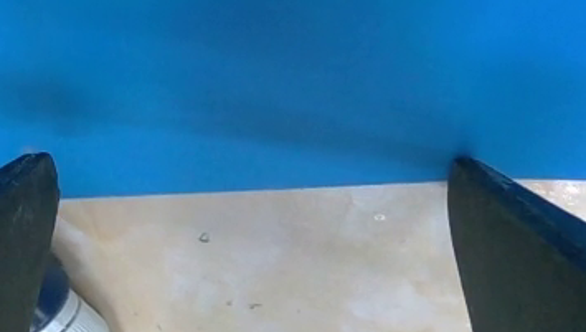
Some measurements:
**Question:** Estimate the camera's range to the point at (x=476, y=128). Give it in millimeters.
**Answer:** 149 millimeters from the camera.

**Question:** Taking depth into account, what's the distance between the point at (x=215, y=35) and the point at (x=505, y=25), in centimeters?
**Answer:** Somewhere around 5.8 centimeters.

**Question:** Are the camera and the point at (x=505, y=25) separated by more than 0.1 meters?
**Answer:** Yep

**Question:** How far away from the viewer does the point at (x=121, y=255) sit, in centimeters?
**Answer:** 18.2 centimeters, roughly.

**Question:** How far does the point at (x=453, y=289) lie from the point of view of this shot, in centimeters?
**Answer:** 17.1 centimeters from the camera.

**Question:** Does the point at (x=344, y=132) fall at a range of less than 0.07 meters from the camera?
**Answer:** Nope

